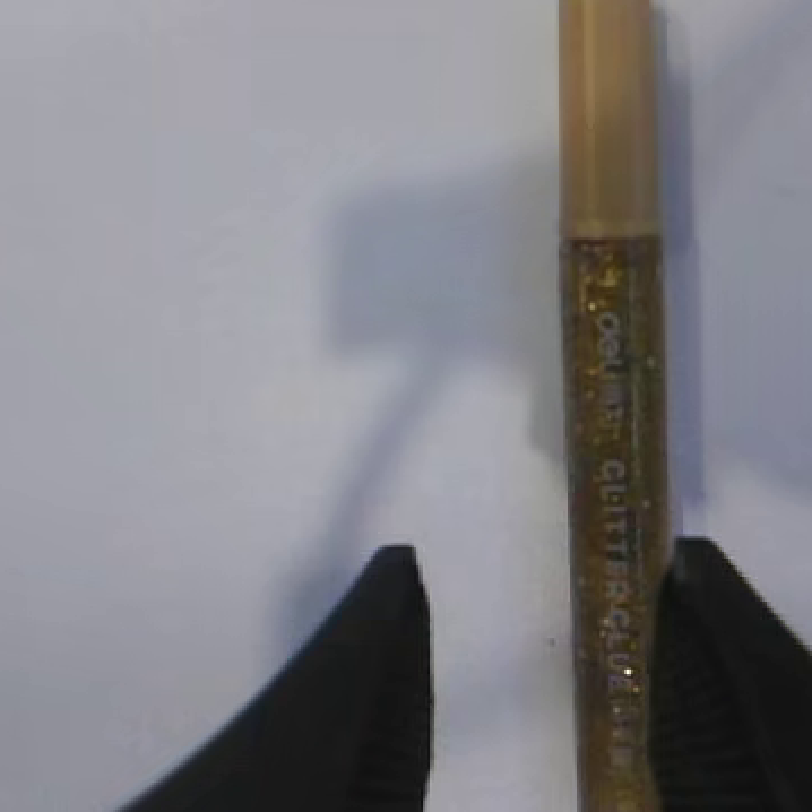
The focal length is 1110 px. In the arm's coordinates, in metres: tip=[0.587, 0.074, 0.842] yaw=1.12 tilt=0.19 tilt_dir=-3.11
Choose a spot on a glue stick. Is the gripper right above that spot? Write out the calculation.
Glue stick: at (607, 496)
Going straight down, the gripper lands at: (553, 450)
Offset right in the image ≈ 0.007 m
Offset up in the image ≈ -0.005 m
Image right, in the arm's axes = (cos(yaw), sin(yaw)) = (cos(1.12), sin(1.12)) = (0.436, 0.900)
Image up, in the arm's axes = (-sin(yaw), cos(yaw)) = (-0.900, 0.436)
Move = offset right * image right + offset up * image up = 0.007 * (0.436, 0.900) + (-0.005) * (-0.900, 0.436) = (0.008, 0.004) m
New position = tip + move = (0.587, 0.074) + (0.008, 0.004) = (0.595, 0.078) m
Length of the move = sqrt(0.008^2 + 0.004^2) = 0.009 m
Lined up (within 0.02 m)? 0.009 < 0.02, so yes
